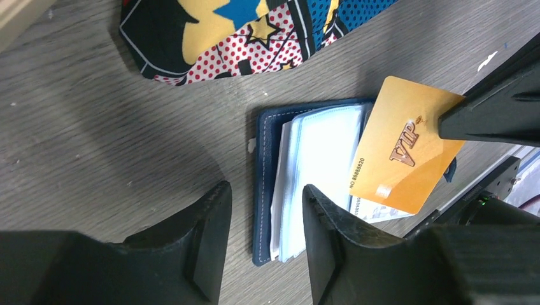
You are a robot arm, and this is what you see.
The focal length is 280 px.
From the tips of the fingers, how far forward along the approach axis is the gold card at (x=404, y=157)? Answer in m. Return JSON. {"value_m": 0.025}
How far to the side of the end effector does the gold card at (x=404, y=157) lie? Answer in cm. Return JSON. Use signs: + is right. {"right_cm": 8.5}
